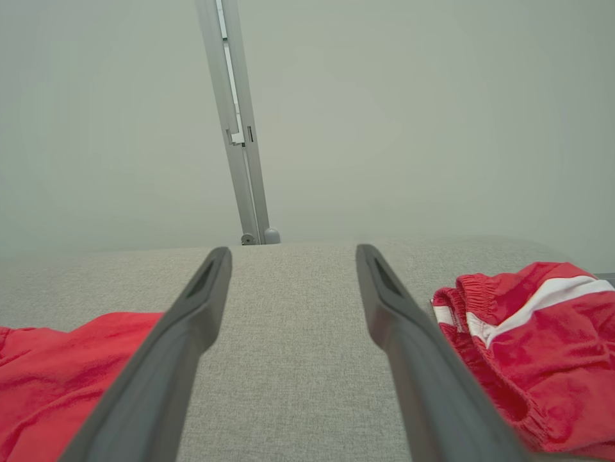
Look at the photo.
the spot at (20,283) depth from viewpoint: 0.440 m
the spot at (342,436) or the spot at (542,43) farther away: the spot at (542,43)
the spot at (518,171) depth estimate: 0.719 m
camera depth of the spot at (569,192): 0.735 m
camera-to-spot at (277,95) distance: 0.672 m
